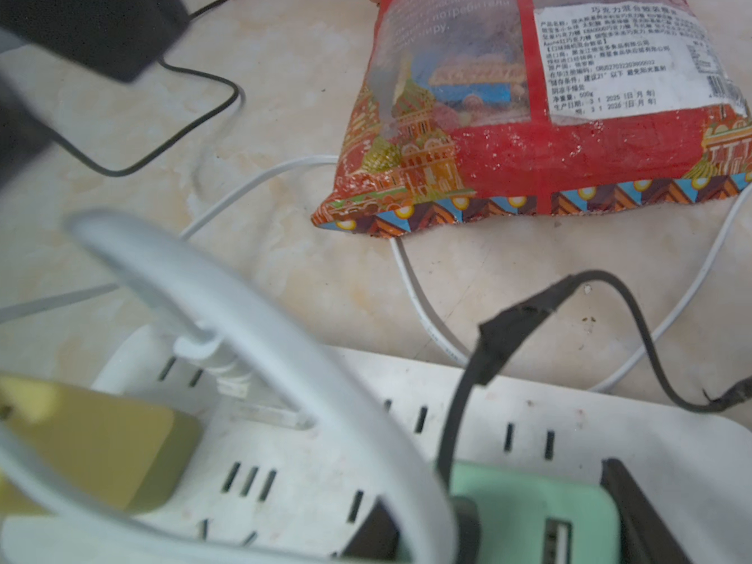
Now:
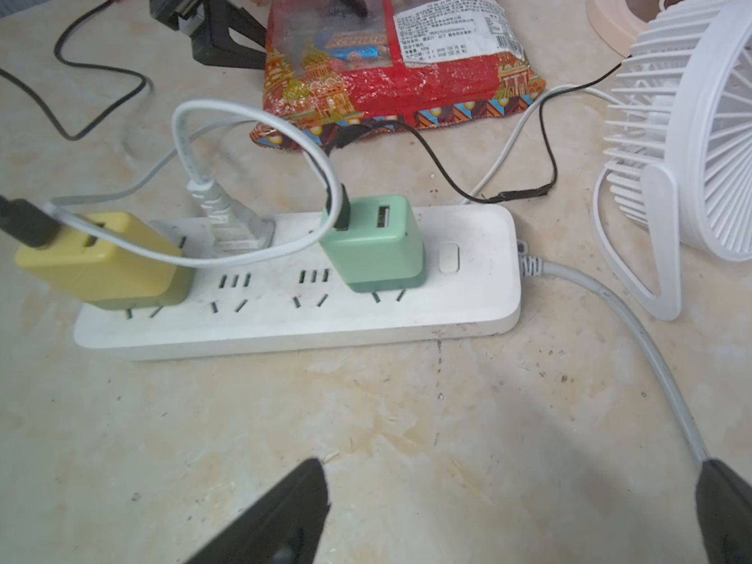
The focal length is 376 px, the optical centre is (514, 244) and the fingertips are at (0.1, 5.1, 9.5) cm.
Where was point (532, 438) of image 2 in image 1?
out of view
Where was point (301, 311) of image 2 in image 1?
out of view
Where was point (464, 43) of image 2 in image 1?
[653, 87]
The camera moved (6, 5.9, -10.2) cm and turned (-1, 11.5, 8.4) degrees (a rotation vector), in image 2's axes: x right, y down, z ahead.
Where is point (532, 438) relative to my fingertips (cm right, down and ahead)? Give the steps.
In image 1: out of view, so can't triangulate
Estimated depth ≈ 19.3 cm
Right of the camera ≈ 0.9 cm
Down from the camera ≈ 9.3 cm
Offset = (right, down, depth) - fingertips = (0.9, 9.3, 19.3) - (0.1, 5.1, 9.5) = (0.8, 4.2, 9.8) cm
Between the fingers? no
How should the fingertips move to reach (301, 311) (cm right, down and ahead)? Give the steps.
In image 1: out of view, so can't triangulate
Estimated depth ≈ 19.1 cm
Right of the camera ≈ -10.8 cm
Down from the camera ≈ 3.2 cm
Offset = (right, down, depth) - fingertips = (-10.8, 3.2, 19.1) - (0.1, 5.1, 9.5) = (-10.9, -1.9, 9.6) cm
Between the fingers? no
